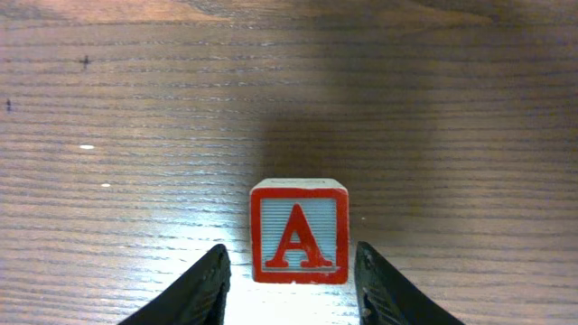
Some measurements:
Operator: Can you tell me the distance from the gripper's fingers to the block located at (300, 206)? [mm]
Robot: about 23 mm
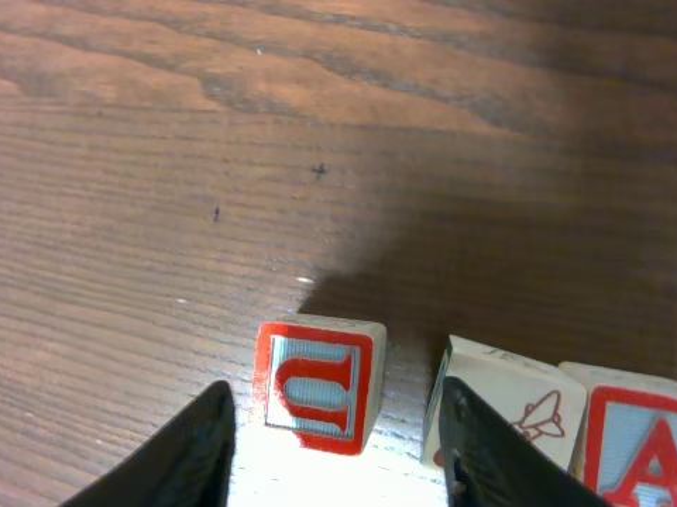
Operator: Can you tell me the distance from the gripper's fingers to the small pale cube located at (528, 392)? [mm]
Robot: about 45 mm
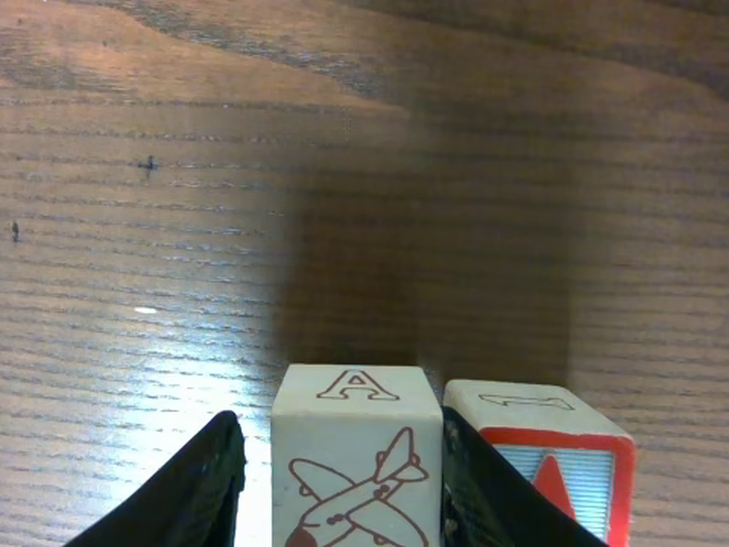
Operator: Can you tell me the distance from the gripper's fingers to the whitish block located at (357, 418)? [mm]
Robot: about 15 mm
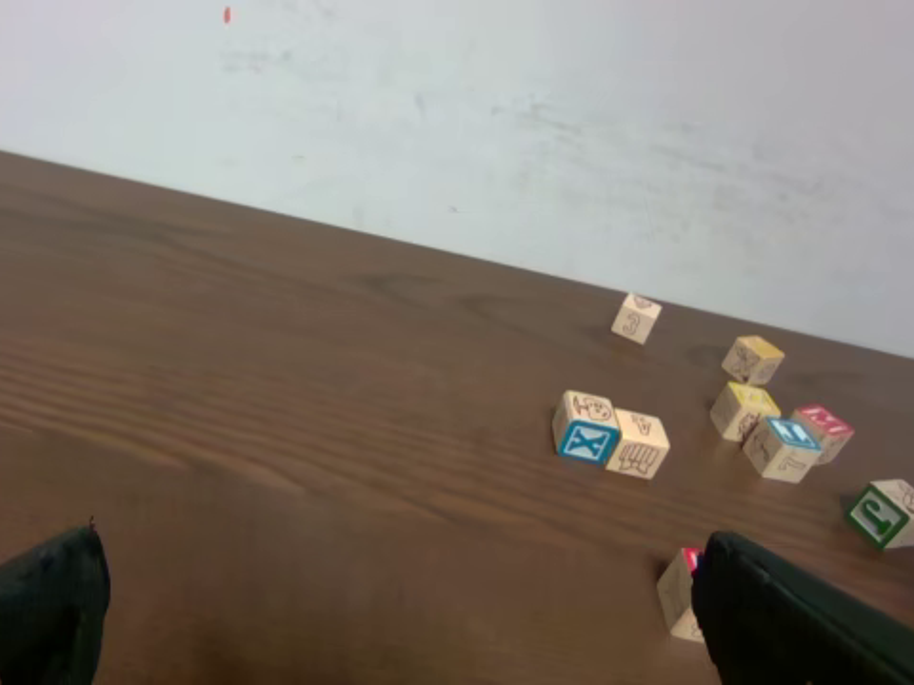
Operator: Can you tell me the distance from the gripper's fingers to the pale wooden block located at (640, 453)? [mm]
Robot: about 315 mm
